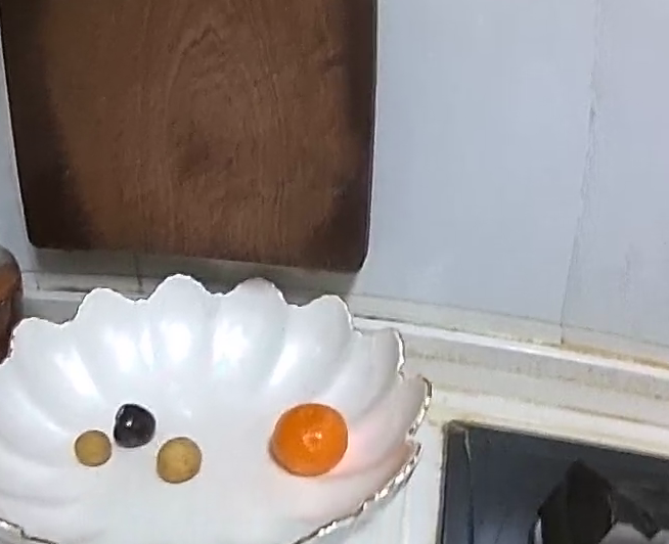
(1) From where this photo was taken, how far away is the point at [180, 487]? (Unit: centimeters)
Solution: 35.2 centimeters
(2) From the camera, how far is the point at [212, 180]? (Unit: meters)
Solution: 0.430 meters
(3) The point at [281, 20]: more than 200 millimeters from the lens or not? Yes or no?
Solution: yes
